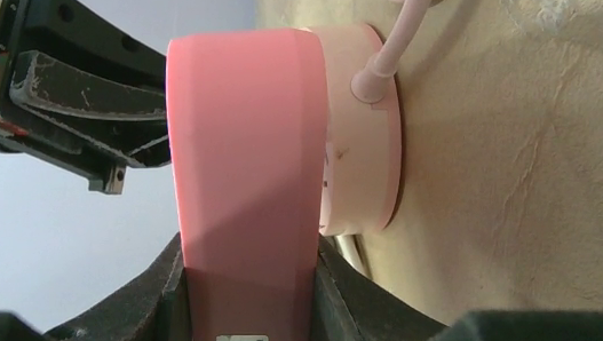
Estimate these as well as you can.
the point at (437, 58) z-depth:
165 millimeters
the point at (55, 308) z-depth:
742 millimeters
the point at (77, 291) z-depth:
743 millimeters
